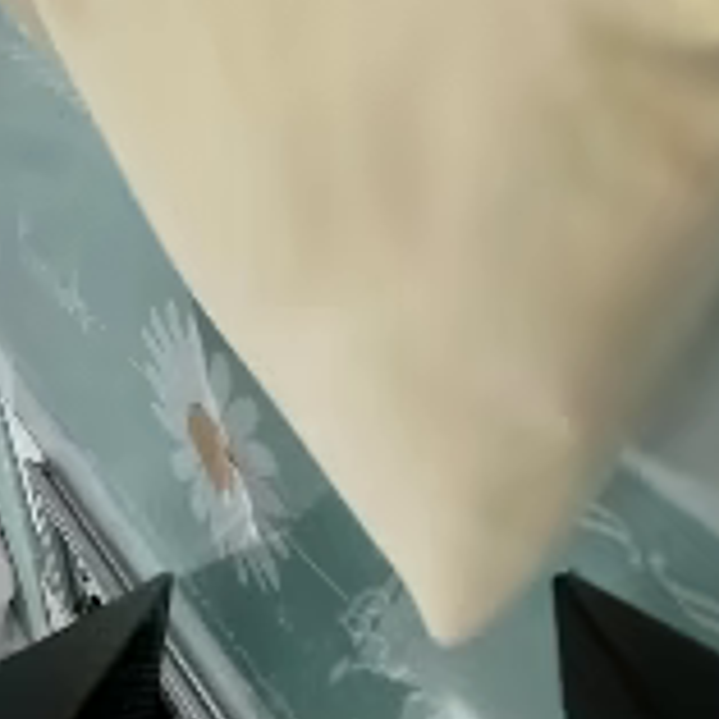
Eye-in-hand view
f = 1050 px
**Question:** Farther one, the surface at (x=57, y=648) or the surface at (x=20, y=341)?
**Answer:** surface at (x=20, y=341)

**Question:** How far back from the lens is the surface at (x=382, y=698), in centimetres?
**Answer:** 37.4

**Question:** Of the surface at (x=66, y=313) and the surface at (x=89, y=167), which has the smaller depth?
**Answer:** surface at (x=89, y=167)

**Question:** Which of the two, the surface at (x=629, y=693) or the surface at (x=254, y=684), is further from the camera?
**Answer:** surface at (x=254, y=684)

